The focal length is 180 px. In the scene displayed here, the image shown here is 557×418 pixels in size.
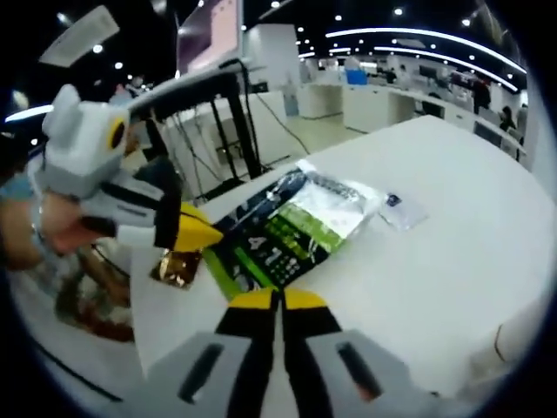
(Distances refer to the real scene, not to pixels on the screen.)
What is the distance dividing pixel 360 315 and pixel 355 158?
10.26 inches

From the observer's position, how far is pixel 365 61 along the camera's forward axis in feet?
11.227

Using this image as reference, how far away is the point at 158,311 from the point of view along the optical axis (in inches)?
5.15

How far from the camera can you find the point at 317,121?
9.696ft

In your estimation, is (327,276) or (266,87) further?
(266,87)

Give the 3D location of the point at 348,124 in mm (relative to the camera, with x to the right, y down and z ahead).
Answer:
(1067, -1275, 2440)

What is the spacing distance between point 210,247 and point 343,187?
5.68 inches

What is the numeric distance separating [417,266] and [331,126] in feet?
9.668

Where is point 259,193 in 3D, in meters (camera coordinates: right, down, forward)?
(-0.021, -0.015, 0.196)

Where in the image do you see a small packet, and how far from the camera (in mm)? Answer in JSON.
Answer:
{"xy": [403, 209], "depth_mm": 186}

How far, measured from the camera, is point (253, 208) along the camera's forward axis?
186mm

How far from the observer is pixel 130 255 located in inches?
7.57

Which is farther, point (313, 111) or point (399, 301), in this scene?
point (313, 111)

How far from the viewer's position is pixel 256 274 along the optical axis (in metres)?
0.146

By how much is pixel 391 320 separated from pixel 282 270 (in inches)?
3.98

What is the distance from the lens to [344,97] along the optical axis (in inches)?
87.06

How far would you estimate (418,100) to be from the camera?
74.97 inches
